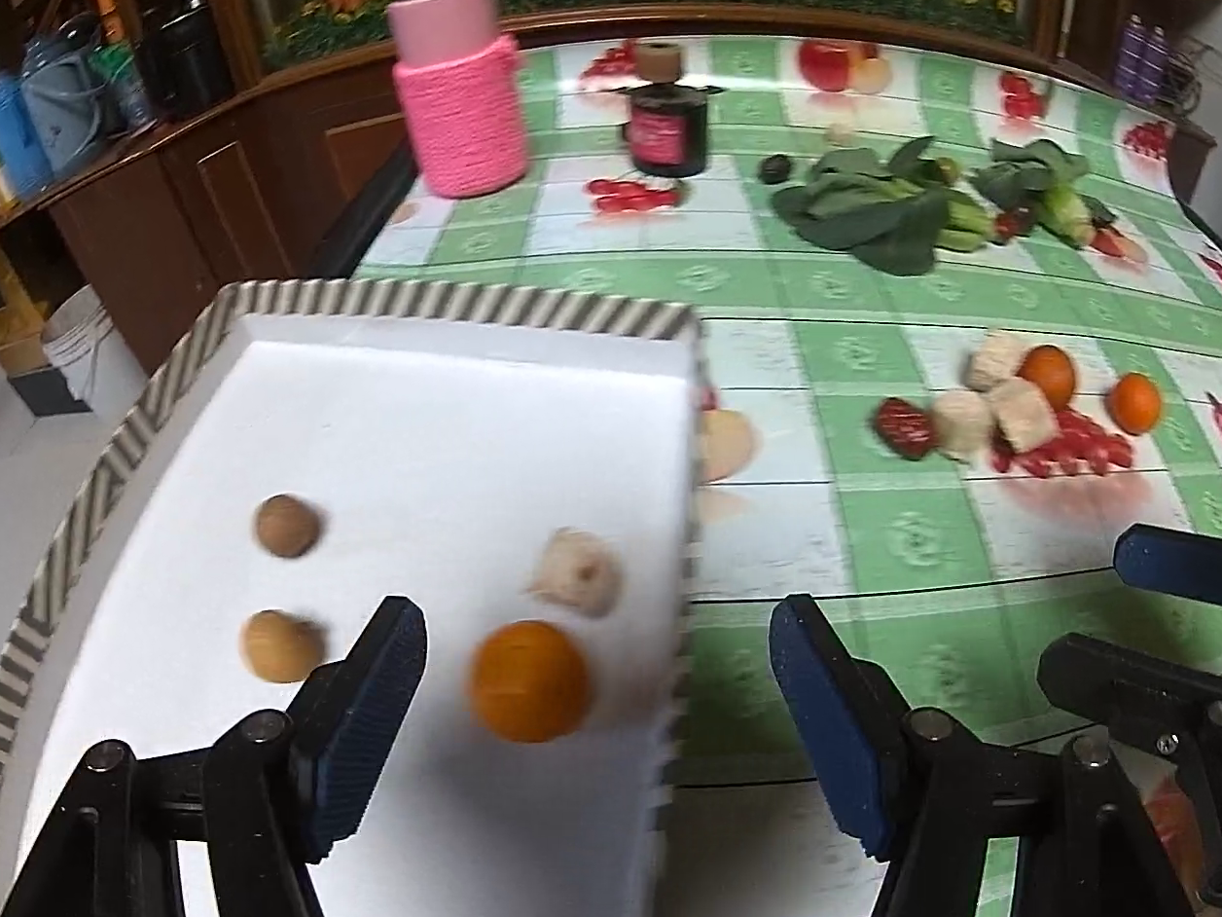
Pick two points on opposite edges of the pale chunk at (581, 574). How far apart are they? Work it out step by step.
True size ~ 2.3 cm
Opposite edges: (567, 610), (596, 537)
Size in pixels = sqrt((596 - 567)**2 + (610 - 537)**2) = 79 px
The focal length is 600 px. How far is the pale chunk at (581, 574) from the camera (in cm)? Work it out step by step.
Distance from the camera = focal length * true size / size in pixels = 600 * 2.3 / 79 = 17.5 cm
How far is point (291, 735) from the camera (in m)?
0.070
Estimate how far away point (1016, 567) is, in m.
0.180
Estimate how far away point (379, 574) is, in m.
0.191
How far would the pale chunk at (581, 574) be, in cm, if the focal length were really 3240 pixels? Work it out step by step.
Distance from the camera = focal length * true size / size in pixels = 3240 * 2.3 / 79 = 94.3 cm
